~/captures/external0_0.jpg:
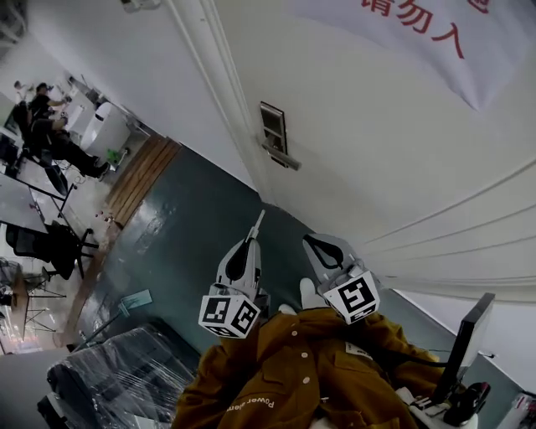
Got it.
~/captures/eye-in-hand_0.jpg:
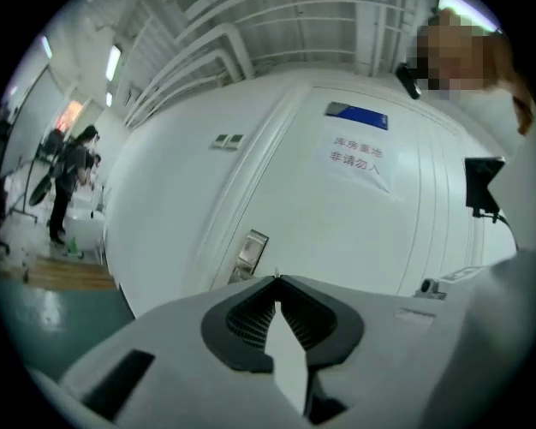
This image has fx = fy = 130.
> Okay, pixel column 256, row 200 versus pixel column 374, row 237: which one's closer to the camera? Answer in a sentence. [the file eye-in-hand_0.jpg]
I'd say pixel column 374, row 237.
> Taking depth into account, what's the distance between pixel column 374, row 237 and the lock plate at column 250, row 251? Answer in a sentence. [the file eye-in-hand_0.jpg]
They're about 395 millimeters apart.
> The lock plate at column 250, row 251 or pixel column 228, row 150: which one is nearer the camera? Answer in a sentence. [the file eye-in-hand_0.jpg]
It's the lock plate at column 250, row 251.
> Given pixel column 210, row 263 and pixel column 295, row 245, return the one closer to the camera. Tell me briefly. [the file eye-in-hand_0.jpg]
Going with pixel column 295, row 245.
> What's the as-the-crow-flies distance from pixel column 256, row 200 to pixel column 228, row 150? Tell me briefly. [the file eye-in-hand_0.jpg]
Somewhere around 313 millimeters.
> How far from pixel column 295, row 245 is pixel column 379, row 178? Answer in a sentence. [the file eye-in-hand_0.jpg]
I get 361 millimeters.
